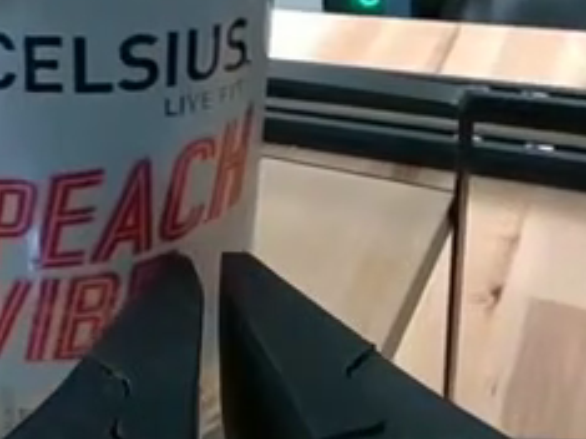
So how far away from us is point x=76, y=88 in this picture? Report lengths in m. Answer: About 0.096 meters.
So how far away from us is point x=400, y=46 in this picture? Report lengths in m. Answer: About 0.622 meters.
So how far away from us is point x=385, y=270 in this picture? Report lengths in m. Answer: About 0.223 meters.
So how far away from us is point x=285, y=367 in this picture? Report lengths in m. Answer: About 0.075 meters.
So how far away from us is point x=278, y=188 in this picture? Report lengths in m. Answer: About 0.254 meters.
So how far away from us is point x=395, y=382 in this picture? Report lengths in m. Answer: About 0.073 meters.
